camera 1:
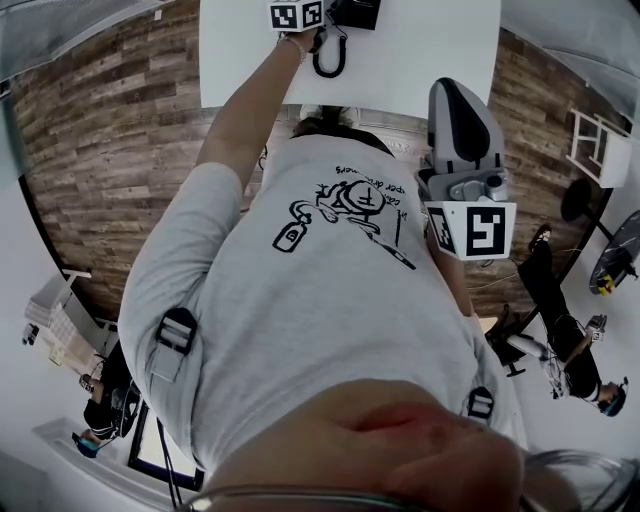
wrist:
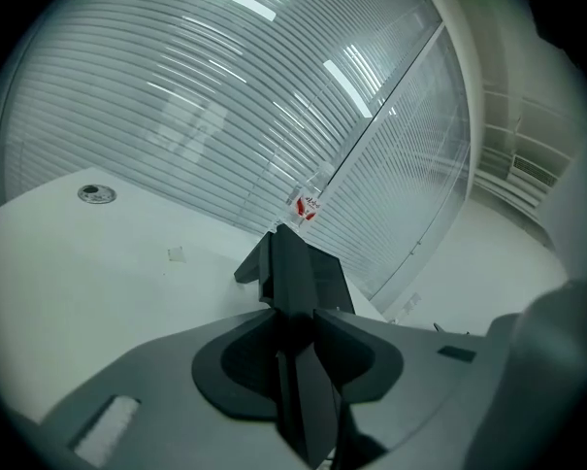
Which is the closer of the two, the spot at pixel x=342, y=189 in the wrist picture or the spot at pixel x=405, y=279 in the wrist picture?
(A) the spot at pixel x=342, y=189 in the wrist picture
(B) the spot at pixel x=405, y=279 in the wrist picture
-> (A)
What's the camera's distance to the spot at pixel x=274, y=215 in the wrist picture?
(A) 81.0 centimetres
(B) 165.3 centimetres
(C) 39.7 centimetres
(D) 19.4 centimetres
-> (C)
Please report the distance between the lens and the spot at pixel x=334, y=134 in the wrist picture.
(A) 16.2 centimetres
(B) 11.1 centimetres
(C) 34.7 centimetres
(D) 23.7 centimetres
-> (C)
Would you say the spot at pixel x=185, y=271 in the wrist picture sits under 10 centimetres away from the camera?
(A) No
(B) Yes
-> (A)
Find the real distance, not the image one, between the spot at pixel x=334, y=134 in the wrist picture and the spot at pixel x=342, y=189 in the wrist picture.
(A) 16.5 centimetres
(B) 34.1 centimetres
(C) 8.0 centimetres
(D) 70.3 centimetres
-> (A)
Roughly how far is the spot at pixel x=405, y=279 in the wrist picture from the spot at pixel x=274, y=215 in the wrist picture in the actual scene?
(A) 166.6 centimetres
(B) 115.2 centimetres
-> (A)
